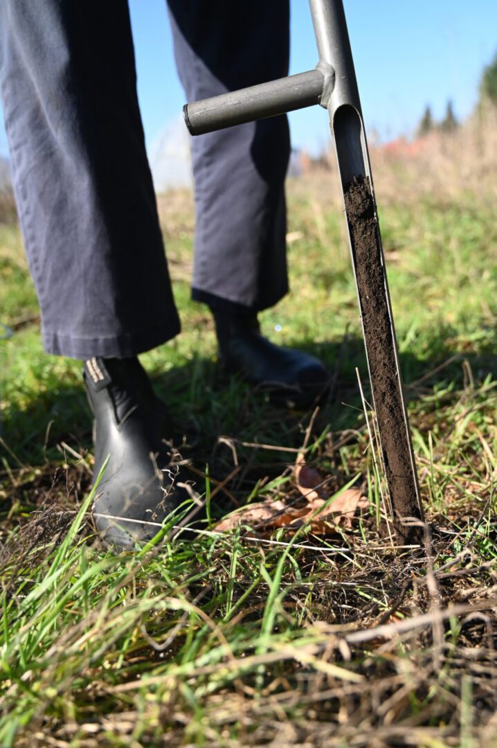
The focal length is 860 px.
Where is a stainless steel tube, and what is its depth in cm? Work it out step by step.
Location: (255, 102)
Edge pixels: (185, 120), (324, 83)
Size in pixels = √((324 − 185)² + (120 − 83)²) = 144 px
Real size ≈ 9.9 cm
Distance from the camera = focal length × real size / size in pixels = 860 × 9.9 / 144 = 59.1 cm
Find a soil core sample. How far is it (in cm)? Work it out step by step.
Location: (383, 354)
Edge pixels: (356, 177), (410, 539)
Size in pixels = √((410 − 356)² + (539 − 177)²) = 366 px
Real size ≈ 26.6 cm
Distance from the camera = focal length × real size / size in pixels = 860 × 26.6 / 366 = 62.5 cm
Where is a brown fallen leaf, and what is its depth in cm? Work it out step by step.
Location: (263, 517)
Edge pixels: (215, 526), (308, 510)
Size in pixels = √((308 − 215)² + (526 − 510)²) = 94 px
Real size ≈ 7.9 cm
Distance from the camera = focal length × real size / size in pixels = 860 × 7.9 / 94 = 72.3 cm
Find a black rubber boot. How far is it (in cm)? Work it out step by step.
Location: (129, 452)
Edge pixels: (115, 358), (141, 541)
Size in pixels = √((141 − 115)² + (541 − 358)²) = 185 px
Real size ≈ 16.3 cm
Distance from the camera = focal length × real size / size in pixels = 860 × 16.3 / 185 = 75.8 cm
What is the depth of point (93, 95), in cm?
71.1
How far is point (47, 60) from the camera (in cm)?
69.4
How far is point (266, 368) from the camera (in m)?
1.00
